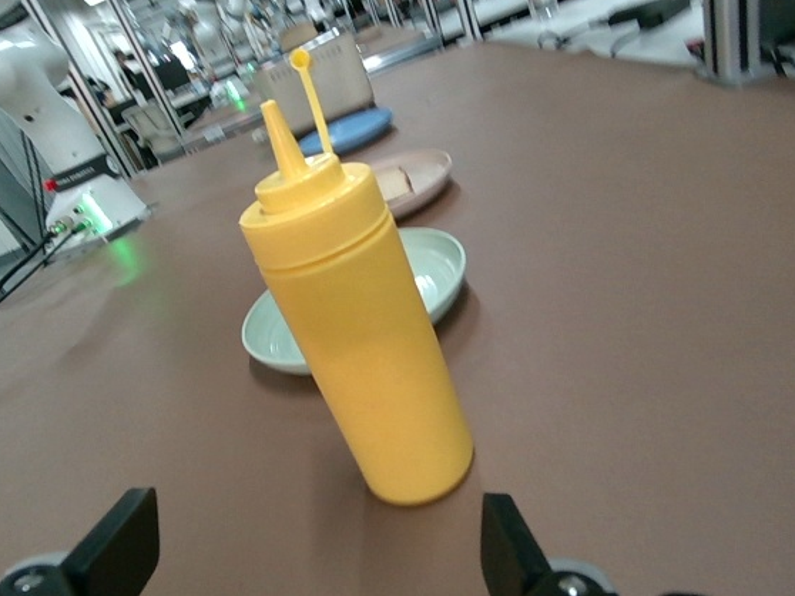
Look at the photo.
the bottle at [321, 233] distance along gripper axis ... 2.0 inches
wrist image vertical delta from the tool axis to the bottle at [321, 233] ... up: 3.2 inches
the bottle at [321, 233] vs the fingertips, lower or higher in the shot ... higher
